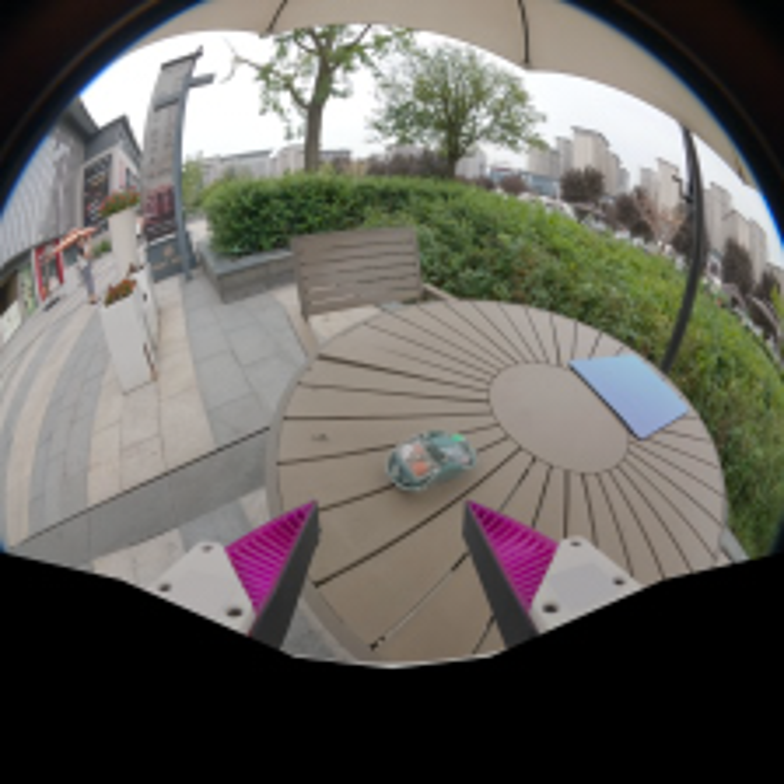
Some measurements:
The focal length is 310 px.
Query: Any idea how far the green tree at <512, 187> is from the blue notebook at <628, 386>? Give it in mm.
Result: 6729 mm
